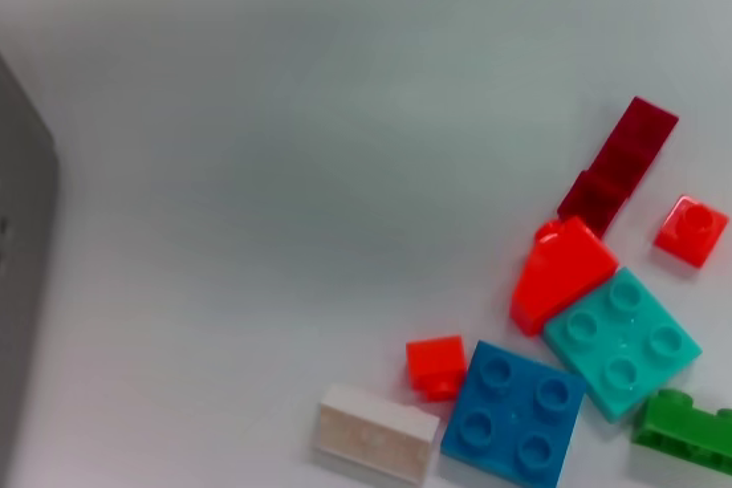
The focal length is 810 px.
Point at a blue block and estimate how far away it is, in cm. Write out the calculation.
Position in the image: (512, 426)
Endpoints: (458, 398), (569, 439)
Apparent span = sqrt((569 - 458)**2 + (439 - 398)**2) = 118 px
True span ~ 3.0 cm
Depth = focal length * true span / apparent span = 810 * 3.0 / 118 = 20.6 cm
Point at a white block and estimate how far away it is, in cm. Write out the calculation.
Position in the image: (373, 435)
Endpoints: (319, 412), (431, 453)
Apparent span = sqrt((431 - 319)**2 + (453 - 412)**2) = 119 px
True span ~ 3.1 cm
Depth = focal length * true span / apparent span = 810 * 3.1 / 119 = 21.1 cm
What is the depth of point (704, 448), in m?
0.203
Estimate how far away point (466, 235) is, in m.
0.249
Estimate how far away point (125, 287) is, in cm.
24.6
